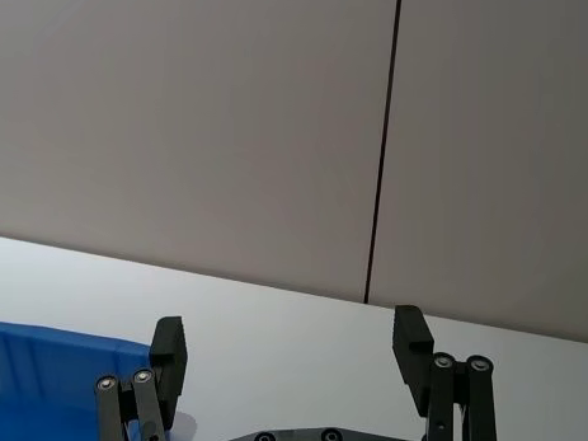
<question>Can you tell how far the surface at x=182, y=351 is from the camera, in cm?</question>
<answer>16.4 centimetres.</answer>
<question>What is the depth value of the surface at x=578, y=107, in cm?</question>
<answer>44.8 centimetres.</answer>
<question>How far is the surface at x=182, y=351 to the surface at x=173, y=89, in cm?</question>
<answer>43.6 centimetres.</answer>
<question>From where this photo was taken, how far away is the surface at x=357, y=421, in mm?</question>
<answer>425 millimetres.</answer>
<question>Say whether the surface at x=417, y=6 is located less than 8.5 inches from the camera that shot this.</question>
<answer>No.</answer>
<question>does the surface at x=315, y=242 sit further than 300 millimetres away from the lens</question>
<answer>Yes.</answer>
